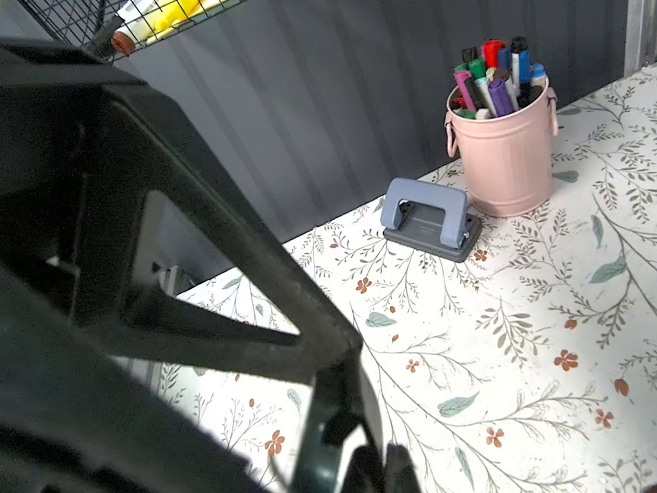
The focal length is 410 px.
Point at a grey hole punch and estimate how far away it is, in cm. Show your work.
Pixel: (429, 222)
Endpoints: (384, 201), (480, 233)
Apparent size = √((480 - 384)² + (233 - 201)²) = 101 px
Actual size ≈ 11.0 cm
Distance = focal length × actual size / apparent size = 410 × 11.0 / 101 = 44.7 cm
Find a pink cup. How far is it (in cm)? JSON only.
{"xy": [502, 145], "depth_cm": 38.4}
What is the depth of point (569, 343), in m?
0.329
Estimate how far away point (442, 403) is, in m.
0.329
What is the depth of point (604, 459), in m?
0.271
